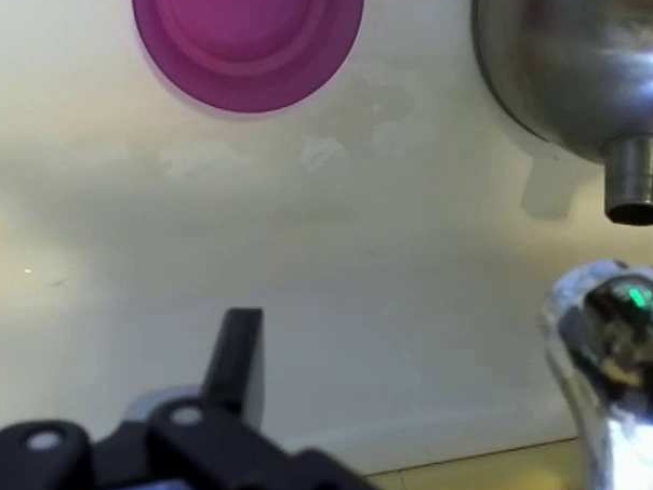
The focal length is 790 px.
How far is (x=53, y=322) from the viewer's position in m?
0.497

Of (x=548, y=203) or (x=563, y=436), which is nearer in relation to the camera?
(x=563, y=436)

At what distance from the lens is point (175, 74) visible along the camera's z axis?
437mm

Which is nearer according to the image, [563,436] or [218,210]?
[563,436]

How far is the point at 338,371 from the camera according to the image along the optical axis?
1.528ft

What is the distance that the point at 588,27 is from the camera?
1.352 feet

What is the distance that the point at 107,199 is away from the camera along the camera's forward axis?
0.478 m

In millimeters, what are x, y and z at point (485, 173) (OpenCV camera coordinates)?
(106, -47, 527)

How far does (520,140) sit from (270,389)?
0.231 m

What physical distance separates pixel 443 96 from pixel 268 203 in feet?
0.422

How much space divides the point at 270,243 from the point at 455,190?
0.128 m

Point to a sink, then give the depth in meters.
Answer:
(80, 352), 0.480 meters

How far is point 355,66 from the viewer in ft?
1.565

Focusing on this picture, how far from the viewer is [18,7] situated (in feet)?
1.392

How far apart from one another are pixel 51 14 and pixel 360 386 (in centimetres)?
26.7

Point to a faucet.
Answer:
[642,383]

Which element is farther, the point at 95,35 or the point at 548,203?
the point at 548,203

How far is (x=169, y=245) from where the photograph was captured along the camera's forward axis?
499 mm

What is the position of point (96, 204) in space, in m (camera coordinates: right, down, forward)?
(-0.138, -0.024, 0.478)
